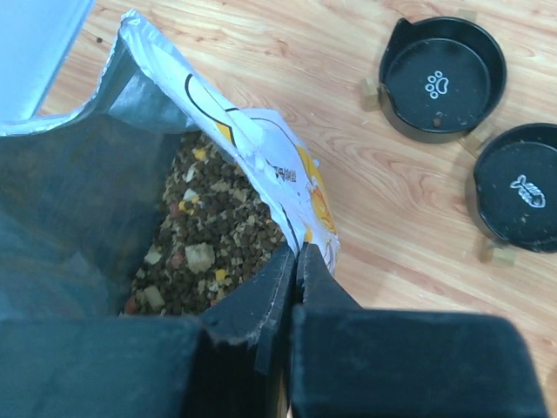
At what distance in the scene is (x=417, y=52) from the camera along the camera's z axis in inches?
15.95

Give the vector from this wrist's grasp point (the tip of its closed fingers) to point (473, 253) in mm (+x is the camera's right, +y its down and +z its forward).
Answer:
(206, 32, 239)

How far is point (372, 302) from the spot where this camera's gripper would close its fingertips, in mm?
288

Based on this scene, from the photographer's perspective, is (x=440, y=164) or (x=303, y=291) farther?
(x=440, y=164)

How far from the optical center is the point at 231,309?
0.271ft

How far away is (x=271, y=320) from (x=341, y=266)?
353mm

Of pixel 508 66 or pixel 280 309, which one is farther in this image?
pixel 508 66

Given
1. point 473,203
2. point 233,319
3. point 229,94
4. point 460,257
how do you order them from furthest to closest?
point 229,94 → point 460,257 → point 473,203 → point 233,319

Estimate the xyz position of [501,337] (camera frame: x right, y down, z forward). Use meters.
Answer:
(0.020, 0.012, 0.032)

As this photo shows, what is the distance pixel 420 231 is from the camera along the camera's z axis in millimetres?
405

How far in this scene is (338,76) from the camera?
0.452 m

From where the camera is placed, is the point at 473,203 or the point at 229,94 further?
the point at 229,94

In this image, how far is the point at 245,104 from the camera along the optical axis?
47.4 centimetres

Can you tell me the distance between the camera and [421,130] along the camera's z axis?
0.368 m

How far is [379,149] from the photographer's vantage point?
42.8 cm

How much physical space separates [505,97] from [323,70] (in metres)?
0.214

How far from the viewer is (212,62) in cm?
49.3

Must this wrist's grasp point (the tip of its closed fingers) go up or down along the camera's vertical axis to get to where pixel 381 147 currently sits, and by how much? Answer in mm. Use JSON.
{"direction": "up", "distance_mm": 89}

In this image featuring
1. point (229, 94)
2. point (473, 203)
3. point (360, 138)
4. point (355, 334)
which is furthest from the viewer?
point (229, 94)

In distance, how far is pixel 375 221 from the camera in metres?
0.418

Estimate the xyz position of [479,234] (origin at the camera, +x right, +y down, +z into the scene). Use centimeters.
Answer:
(21.9, 2.8, 39.0)

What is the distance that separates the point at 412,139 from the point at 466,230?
11.7 cm

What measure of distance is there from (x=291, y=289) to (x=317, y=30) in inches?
17.55

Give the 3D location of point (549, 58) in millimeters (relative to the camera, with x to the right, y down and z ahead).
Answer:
(310, -172, 397)

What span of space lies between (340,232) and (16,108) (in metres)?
0.506

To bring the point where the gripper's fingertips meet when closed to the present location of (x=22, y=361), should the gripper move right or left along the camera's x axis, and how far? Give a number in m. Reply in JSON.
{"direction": "left", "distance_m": 0.029}

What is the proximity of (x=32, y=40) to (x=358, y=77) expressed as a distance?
1.563 ft
